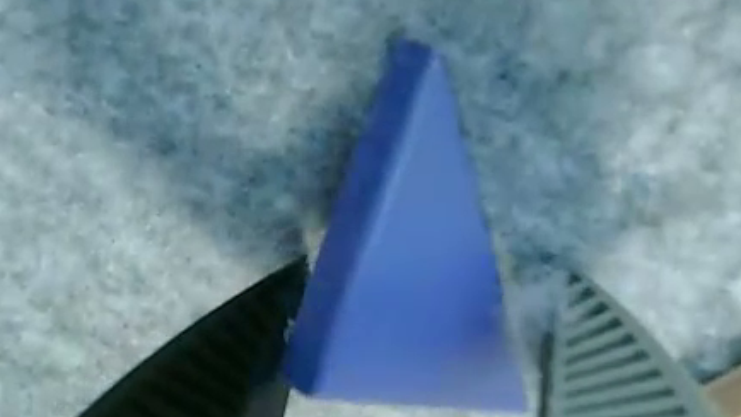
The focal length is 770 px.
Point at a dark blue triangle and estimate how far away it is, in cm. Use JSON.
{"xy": [402, 318], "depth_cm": 11.9}
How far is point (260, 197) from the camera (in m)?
0.128
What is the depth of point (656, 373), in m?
0.098
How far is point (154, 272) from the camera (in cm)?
13.7
